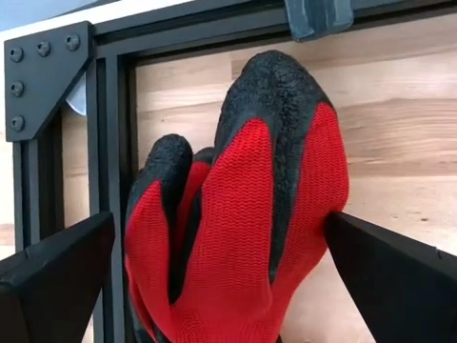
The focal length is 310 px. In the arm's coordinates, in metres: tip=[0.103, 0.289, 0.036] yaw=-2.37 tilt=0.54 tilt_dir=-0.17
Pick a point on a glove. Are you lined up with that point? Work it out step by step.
Glove: pixel (225, 242)
Going straight down, the gripper lands at: (223, 227)
Offset right in the picture ≈ 0.005 m
Offset up in the picture ≈ -0.002 m
Picture right, in the arm's axes = (cos(yaw), sin(yaw)) = (cos(-2.37), sin(-2.37)) = (-0.717, -0.697)
Picture up, in the arm's axes = (-sin(yaw), cos(yaw)) = (0.697, -0.717)
Move = offset right × picture right + offset up × picture up = 0.005 × (-0.717, -0.697) + (-0.002) × (0.697, -0.717) = (-0.005, -0.002) m
Goal = tip + move = (0.103, 0.289) + (-0.005, -0.002) = (0.098, 0.287) m
Length of the move = √((-0.005)² + (-0.002)²) = 0.005 m
Lined up (within 0.02 m)? 0.005 < 0.02, so yes
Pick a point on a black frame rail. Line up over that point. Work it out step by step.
Black frame rail: pixel (197, 28)
Going straight down, the gripper lands at: (223, 227)
Offset right in the picture ≈ -0.019 m
Offset up in the picture ≈ 0.092 m
Picture right, in the arm's axes = (cos(yaw), sin(yaw)) = (cos(-2.37), sin(-2.37)) = (-0.717, -0.697)
Picture up, in the arm's axes = (-sin(yaw), cos(yaw)) = (0.697, -0.717)
Move = offset right × picture right + offset up × picture up = -0.019 × (-0.717, -0.697) + 0.092 × (0.697, -0.717) = (0.078, -0.053) m
Goal = tip + move = (0.103, 0.289) + (0.078, -0.053) = (0.181, 0.236) m
Length of the move = √(0.078² + (-0.053)²) = 0.094 m
Lined up before the move (within 0.02 m)? 0.094 ≥ 0.02, so no
